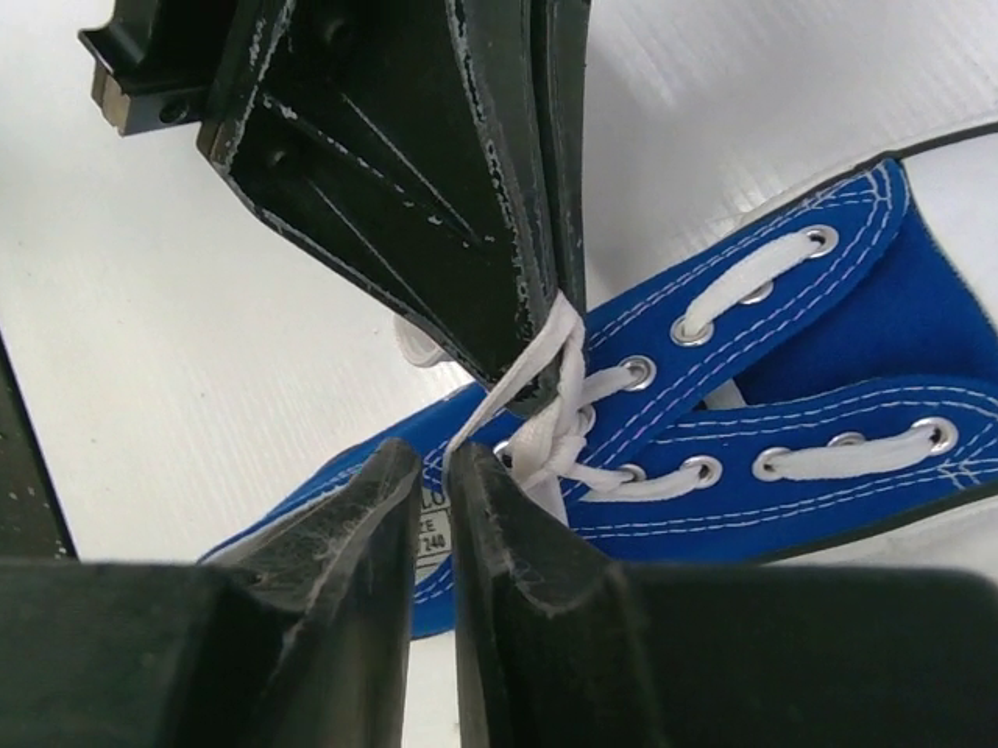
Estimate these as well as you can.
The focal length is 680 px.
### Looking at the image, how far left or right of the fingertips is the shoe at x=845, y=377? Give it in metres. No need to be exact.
0.09 to the right

